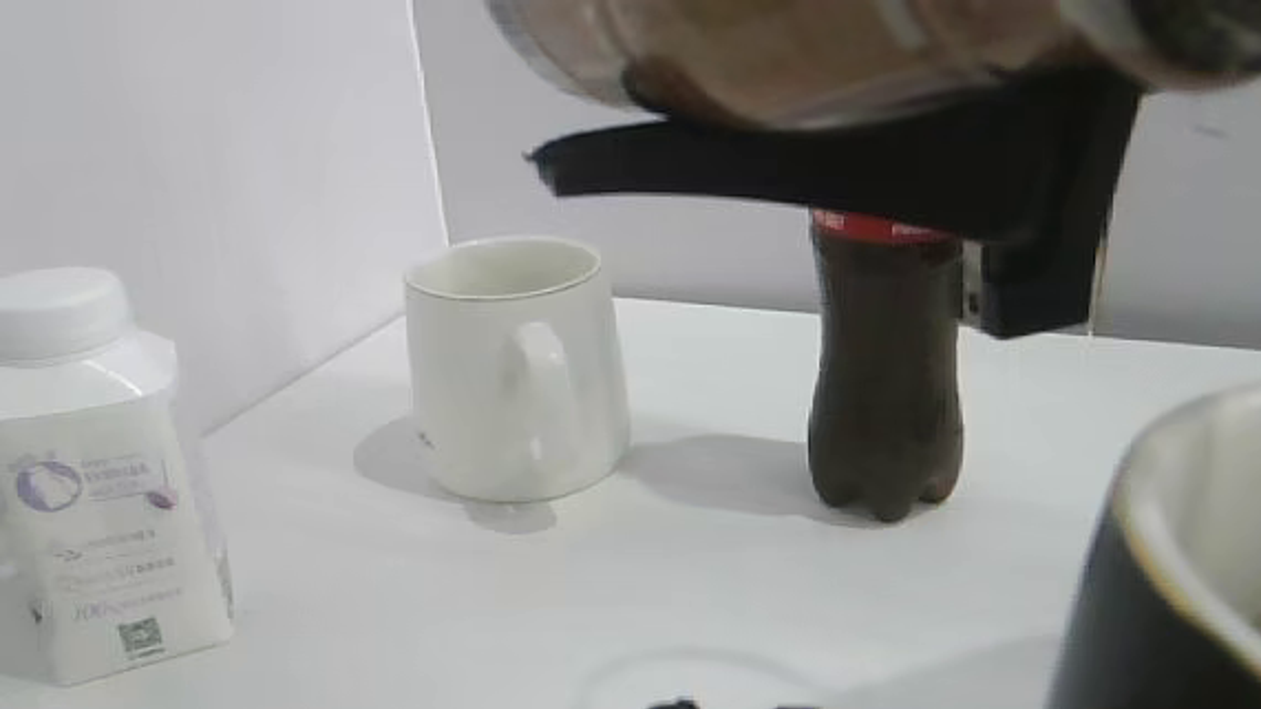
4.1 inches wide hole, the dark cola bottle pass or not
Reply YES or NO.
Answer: YES.
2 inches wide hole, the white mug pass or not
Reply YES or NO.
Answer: NO.
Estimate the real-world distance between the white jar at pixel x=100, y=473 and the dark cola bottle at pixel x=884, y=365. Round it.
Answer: Around 10 inches.
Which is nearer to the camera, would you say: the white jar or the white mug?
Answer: The white jar.
